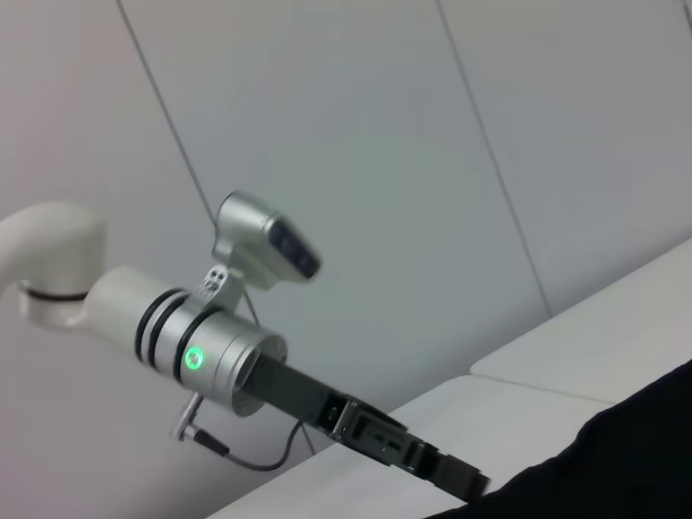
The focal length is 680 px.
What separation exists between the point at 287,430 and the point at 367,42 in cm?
49.5

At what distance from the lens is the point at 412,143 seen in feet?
2.934

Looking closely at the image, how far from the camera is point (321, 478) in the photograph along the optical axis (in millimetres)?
720

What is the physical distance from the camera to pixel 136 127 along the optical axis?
2.578ft

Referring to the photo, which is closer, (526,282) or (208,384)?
(208,384)

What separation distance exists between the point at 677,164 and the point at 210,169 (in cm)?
68.8

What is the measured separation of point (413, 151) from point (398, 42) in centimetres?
13.9

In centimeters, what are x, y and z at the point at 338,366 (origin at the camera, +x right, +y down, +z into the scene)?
(-1.0, 13.6, 86.7)

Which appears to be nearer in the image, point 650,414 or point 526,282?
point 650,414

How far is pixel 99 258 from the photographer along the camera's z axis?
1.776 feet

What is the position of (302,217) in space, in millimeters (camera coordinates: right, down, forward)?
(-53, -53, 850)

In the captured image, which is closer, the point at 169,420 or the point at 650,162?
the point at 169,420

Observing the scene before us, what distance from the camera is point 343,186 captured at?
2.841ft

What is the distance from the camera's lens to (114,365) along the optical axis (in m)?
0.782

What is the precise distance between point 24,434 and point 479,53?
28.44 inches

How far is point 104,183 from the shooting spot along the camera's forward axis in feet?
2.547

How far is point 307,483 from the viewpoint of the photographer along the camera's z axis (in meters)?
0.720

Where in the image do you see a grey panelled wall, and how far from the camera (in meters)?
(432, 126), 0.902 meters
